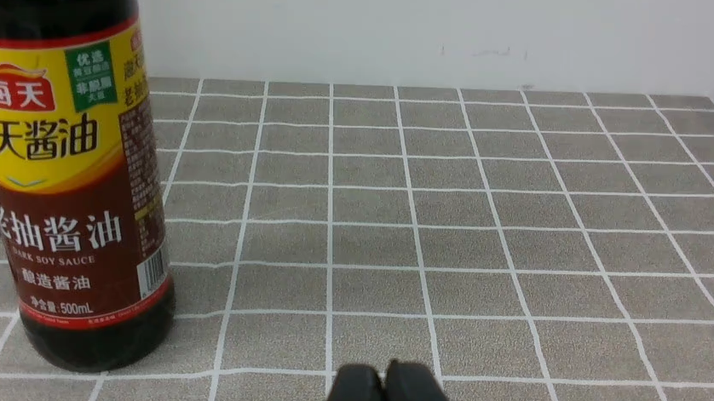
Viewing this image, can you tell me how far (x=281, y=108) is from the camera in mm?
573

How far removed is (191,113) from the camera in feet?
1.827

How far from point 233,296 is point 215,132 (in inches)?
6.93

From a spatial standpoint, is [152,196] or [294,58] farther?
[294,58]

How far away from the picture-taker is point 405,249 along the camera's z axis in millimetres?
437

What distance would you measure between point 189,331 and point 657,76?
42.6 cm

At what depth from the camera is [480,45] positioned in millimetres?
594

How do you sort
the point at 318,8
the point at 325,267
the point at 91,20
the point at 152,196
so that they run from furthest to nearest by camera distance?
the point at 318,8 > the point at 325,267 > the point at 152,196 > the point at 91,20

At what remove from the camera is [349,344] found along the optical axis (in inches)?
14.58

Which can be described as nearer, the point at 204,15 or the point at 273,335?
the point at 273,335

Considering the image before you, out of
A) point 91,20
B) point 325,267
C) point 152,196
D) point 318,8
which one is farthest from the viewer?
point 318,8

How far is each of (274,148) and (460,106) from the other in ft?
0.508

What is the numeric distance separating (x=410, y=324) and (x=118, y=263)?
14.5cm

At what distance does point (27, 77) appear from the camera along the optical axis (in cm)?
25.9

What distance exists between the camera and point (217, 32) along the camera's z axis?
584 mm

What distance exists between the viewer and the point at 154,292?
34.2cm

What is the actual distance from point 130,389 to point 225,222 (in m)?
0.132

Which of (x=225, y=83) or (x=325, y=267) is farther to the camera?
(x=225, y=83)

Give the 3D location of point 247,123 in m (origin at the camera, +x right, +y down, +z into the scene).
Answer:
(-0.078, -0.054, 0.550)

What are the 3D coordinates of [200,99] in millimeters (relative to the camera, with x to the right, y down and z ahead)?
(-116, -75, 575)

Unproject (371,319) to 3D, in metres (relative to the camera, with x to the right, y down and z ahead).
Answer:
(0.007, 0.060, 0.385)

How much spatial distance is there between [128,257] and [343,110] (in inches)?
11.22

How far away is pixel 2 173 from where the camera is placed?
0.286 metres
